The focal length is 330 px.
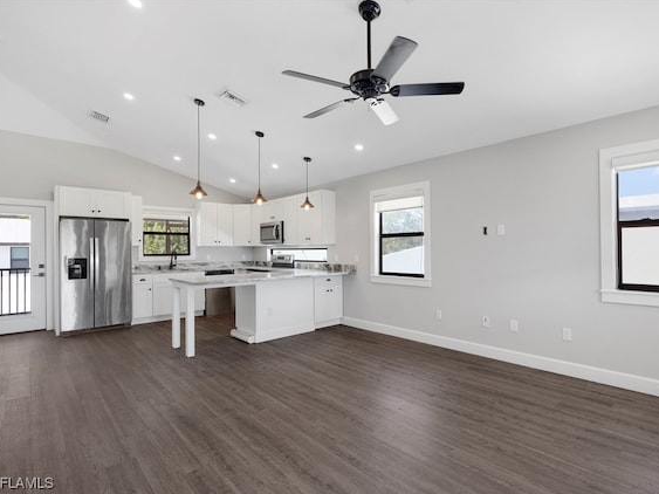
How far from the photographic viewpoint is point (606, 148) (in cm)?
307

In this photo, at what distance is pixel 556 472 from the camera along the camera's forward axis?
193cm

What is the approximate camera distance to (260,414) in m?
2.76

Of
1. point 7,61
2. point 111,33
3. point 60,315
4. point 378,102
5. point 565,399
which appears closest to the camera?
point 378,102

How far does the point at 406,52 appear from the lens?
5.98 feet

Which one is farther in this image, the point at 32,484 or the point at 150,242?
the point at 150,242

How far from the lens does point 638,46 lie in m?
2.30

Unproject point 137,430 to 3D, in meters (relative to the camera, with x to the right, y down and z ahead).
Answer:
(-1.44, 1.38, 2.59)

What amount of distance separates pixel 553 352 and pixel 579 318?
18.7 inches

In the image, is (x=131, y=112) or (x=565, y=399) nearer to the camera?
(x=565, y=399)

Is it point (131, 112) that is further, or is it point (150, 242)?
point (150, 242)

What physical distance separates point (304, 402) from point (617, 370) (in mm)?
2977

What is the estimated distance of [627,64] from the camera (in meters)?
2.46

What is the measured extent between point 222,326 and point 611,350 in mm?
5504

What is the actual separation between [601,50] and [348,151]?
3036mm

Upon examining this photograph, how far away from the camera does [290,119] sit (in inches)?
169

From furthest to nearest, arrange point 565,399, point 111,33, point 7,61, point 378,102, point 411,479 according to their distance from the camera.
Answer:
point 7,61, point 111,33, point 565,399, point 378,102, point 411,479

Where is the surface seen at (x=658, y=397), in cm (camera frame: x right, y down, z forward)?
(293, 134, 279)

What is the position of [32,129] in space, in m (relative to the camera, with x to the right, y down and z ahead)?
(-4.90, -1.95, 5.81)

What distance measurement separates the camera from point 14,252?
18.8ft

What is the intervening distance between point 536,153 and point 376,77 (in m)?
2.51

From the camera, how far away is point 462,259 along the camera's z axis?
4.22m

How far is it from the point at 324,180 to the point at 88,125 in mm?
4129
